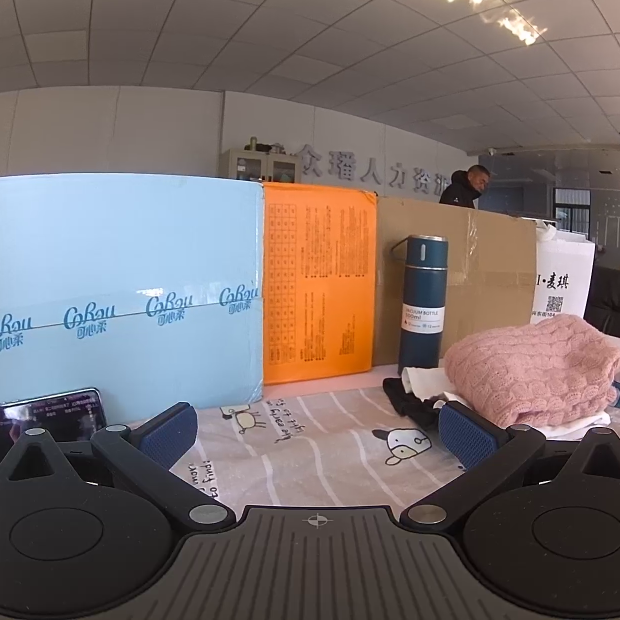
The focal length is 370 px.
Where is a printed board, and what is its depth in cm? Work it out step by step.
Location: (318, 280)
Endpoints: (319, 185), (319, 378)
Size in the image = 378 − 185 = 193 px
Real size ≈ 28.9 cm
Distance = focal length × real size ÷ size in the image = 370 × 28.9 ÷ 193 = 55.4 cm
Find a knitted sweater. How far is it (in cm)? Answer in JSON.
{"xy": [533, 365], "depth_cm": 36.6}
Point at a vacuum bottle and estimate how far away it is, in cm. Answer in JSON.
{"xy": [420, 305], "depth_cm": 54.3}
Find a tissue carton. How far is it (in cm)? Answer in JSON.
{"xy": [88, 290], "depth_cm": 30.6}
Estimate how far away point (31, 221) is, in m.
0.25
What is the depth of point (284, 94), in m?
3.84
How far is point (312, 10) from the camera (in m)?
2.07
